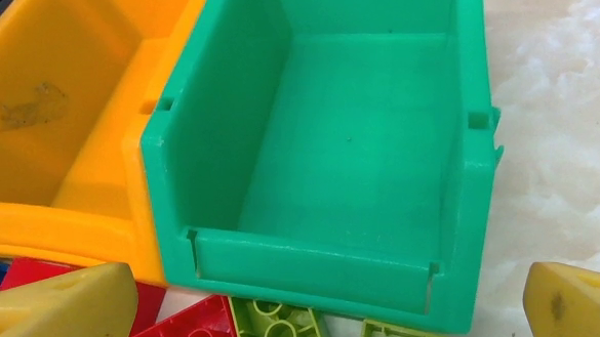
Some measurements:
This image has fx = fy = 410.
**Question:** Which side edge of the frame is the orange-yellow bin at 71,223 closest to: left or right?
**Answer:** Left.

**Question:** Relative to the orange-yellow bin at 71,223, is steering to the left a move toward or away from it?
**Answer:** Toward.

